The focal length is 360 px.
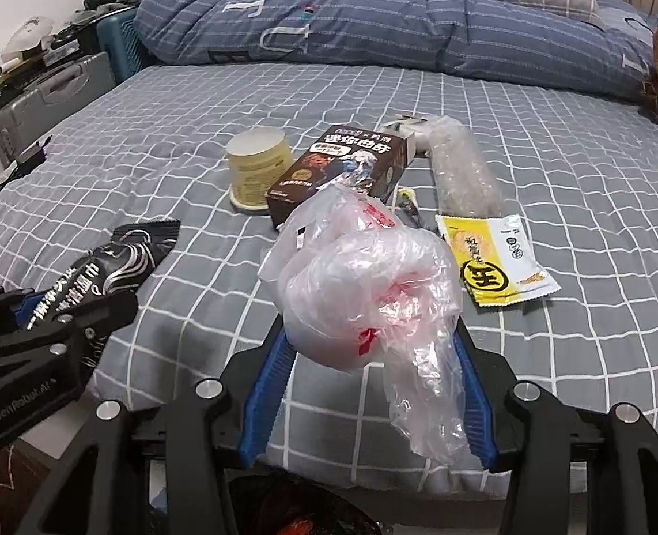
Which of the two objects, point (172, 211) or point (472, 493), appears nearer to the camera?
point (472, 493)

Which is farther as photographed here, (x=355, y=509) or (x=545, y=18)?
(x=545, y=18)

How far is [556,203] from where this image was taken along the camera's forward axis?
35.1 cm

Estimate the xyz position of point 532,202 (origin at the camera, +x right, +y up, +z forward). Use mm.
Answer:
(232, 72, 355)

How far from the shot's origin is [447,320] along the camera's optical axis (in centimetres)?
9.4

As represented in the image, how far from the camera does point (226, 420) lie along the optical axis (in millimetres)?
72

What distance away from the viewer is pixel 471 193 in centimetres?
32.4

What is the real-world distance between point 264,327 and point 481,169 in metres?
0.264

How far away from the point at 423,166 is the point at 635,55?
837mm

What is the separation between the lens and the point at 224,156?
18.55 inches

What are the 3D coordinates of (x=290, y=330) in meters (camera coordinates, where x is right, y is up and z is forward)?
(-0.011, -0.018, 0.102)

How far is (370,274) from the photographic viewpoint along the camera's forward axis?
3.68 inches

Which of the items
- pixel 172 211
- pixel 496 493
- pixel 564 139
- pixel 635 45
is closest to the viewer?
pixel 496 493

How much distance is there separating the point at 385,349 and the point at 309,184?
0.248 metres

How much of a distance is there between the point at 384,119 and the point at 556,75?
0.542 meters

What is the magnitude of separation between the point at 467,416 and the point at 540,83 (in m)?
0.925

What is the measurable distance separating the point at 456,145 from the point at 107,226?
1.397ft

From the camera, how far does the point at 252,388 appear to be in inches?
3.20

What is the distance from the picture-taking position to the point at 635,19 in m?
0.567

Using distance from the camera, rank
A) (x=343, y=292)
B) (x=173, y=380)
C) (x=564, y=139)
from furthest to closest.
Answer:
(x=564, y=139) → (x=173, y=380) → (x=343, y=292)

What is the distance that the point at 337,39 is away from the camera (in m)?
0.753

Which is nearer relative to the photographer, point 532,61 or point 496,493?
point 496,493

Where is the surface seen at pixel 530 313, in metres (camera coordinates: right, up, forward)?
(0.161, -0.041, 0.253)
